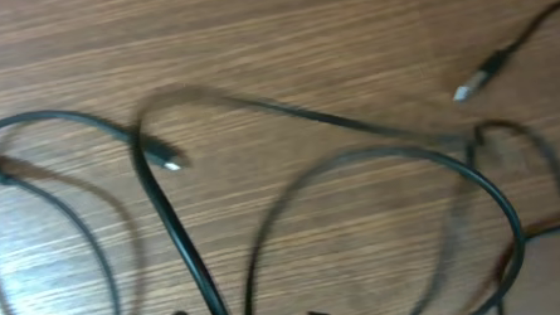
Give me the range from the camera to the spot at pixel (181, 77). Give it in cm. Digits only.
23.1

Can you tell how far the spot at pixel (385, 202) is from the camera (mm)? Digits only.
222

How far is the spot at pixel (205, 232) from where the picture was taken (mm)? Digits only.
217

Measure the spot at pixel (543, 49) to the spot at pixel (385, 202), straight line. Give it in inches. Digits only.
4.9

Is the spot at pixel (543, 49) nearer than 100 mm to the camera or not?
No.

